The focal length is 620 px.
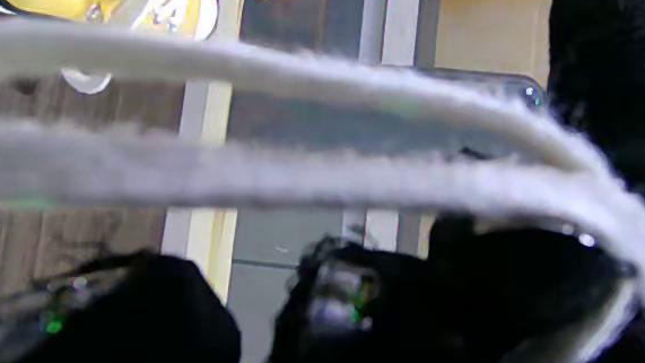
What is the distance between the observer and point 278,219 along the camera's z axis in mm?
499

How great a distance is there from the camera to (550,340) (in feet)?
0.238

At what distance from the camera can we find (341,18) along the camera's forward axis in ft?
1.668

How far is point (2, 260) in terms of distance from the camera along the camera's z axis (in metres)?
0.303

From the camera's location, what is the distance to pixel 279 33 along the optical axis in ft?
1.695
